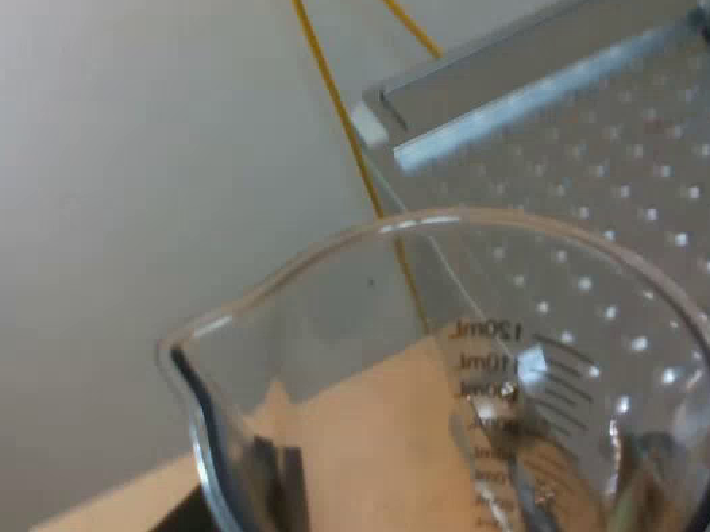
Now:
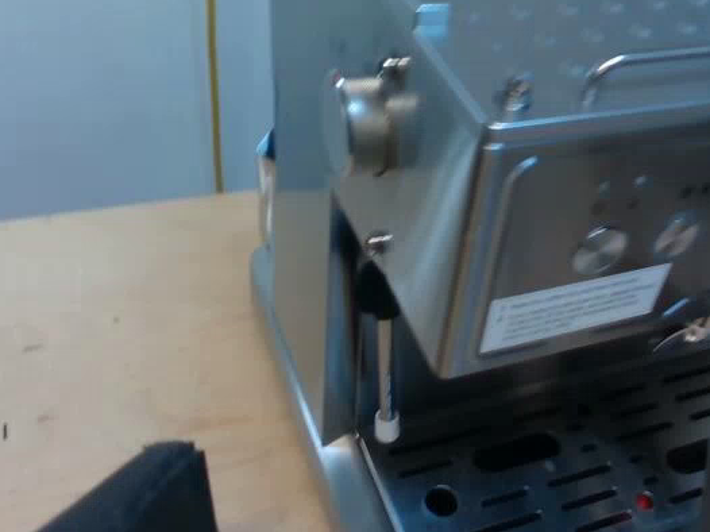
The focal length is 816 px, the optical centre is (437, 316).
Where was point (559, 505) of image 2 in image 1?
out of view
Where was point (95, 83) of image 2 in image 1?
[287, 239]
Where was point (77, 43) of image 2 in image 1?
[263, 213]
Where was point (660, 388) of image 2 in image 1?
out of view
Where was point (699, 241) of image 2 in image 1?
out of view
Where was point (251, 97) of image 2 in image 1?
hidden
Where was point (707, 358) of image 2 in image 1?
out of view
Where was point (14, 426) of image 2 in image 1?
out of view
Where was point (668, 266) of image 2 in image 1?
out of view
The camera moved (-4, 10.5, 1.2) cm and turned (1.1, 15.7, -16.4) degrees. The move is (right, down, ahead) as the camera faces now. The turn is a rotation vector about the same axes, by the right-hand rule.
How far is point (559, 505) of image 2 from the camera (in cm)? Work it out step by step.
In image 1: out of view, so can't triangulate
Estimated depth ≈ 45.1 cm
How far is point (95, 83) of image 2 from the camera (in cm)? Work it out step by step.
In image 1: (287, 239)
Lens distortion: small
Without the rotation = (287, 239) rotated by (-1.1, -15.7, 16.4) degrees = (70, 172)
Disparity in y = 172 − 83 = 89 px
Pixels from centre = 172 − 316 = -144 px
Depth = (focal length × move down − pixels from centre × move ahead) / disparity = (816 × 10.5 − (-144) × 1.2) / 89 = (8568 − (-172.8)) / 89 = 8740.8 / 89 = 98.2 cm
